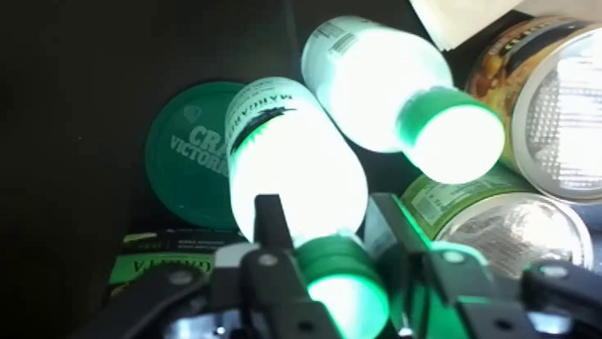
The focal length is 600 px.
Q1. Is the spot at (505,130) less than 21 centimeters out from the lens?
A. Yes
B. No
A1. B.

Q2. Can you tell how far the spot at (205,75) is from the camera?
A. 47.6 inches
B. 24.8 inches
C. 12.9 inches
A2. C.

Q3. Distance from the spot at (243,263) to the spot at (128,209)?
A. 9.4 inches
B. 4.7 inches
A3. A.

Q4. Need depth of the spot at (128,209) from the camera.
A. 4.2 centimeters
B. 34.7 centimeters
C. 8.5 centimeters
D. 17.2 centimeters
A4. B.

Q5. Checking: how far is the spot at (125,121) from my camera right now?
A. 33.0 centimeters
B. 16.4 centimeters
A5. A.

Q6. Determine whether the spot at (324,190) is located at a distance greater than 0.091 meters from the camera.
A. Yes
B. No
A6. A.

